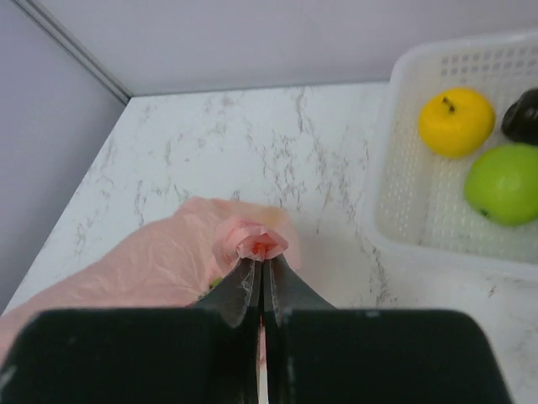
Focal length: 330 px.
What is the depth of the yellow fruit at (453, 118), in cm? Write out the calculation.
True size ≈ 7.4 cm
Endpoints: (433, 98), (480, 145)
Size in the image = √((480 - 433)² + (145 - 98)²) = 66 px
Depth = focal length · true size / size in the image = 330 · 7.4 / 66 = 37.0 cm
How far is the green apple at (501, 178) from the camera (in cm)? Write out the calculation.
True size ≈ 7.4 cm
Endpoints: (501, 146), (501, 223)
Size in the image = 223 - 146 = 77 px
Depth = focal length · true size / size in the image = 330 · 7.4 / 77 = 31.7 cm
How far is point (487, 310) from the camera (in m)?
0.328
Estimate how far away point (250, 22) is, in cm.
52.8
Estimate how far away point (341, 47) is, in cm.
51.6
